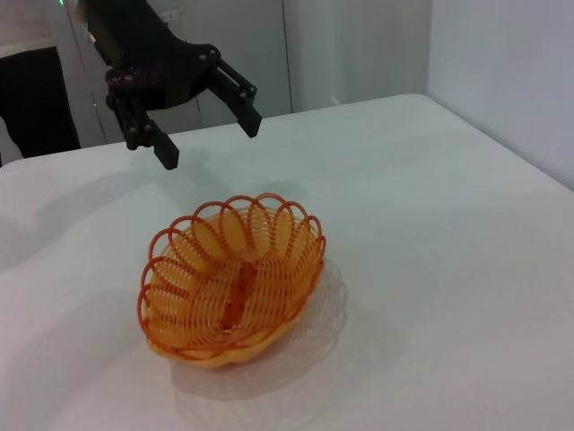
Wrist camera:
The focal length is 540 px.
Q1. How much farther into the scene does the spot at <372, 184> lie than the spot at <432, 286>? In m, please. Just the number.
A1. 0.150

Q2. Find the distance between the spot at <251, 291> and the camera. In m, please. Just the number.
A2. 0.448

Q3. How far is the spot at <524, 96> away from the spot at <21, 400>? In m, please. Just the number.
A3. 0.578

